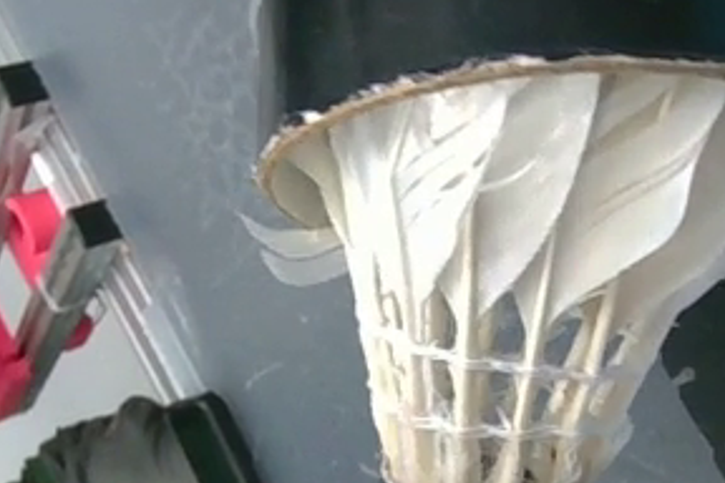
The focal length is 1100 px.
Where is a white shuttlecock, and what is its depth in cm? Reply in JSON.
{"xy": [537, 205], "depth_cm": 10.6}
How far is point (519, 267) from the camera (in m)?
0.11
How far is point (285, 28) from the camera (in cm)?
11.3
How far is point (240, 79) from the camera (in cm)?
53.7
